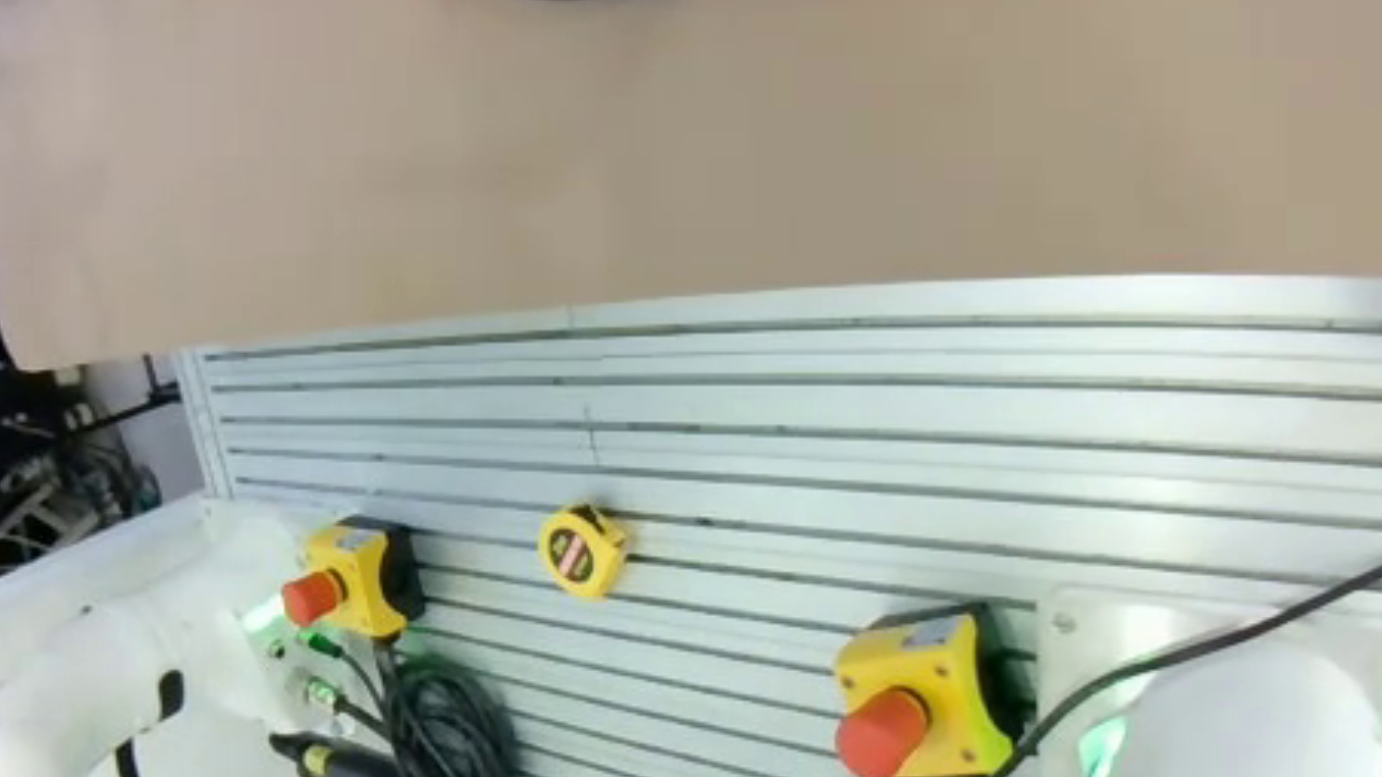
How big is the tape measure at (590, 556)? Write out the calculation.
Real span ≈ 6.3 cm
Edge pixels: (550, 516), (617, 584)
Span in the image = √((617 − 550)² + (584 − 516)²) = 95 px
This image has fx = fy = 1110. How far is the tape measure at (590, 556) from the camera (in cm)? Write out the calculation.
Depth = focal length × real span ÷ span in the image = 1110 × 6.3 ÷ 95 = 73.6 cm
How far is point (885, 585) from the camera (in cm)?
61.1
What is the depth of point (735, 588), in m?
0.68
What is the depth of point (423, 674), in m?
0.91
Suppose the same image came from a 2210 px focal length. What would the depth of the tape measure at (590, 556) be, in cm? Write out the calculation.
Depth = focal length × real span ÷ span in the image = 2210 × 6.3 ÷ 95 = 146.6 cm
